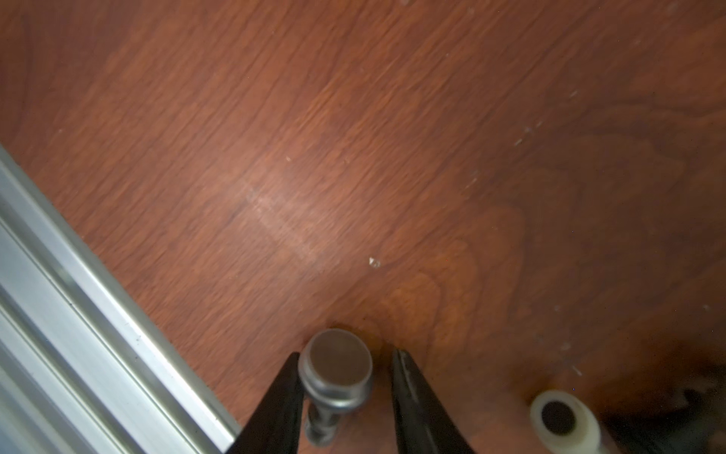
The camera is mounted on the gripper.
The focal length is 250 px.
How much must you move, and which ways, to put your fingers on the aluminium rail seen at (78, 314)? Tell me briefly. Go 118 mm to the left, 6 mm up and 18 mm forward.
